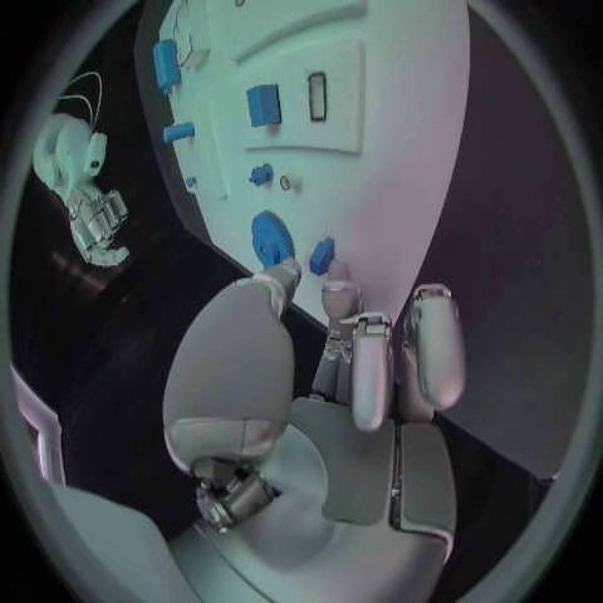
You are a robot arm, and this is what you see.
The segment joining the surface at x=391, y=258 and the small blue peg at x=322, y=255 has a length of 52mm.
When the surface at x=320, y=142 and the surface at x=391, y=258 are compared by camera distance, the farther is the surface at x=391, y=258.
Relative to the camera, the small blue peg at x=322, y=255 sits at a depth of 130mm.
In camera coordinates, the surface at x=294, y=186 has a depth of 129mm.
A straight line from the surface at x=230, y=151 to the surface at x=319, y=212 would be 117mm long.
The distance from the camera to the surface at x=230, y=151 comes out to 145mm.
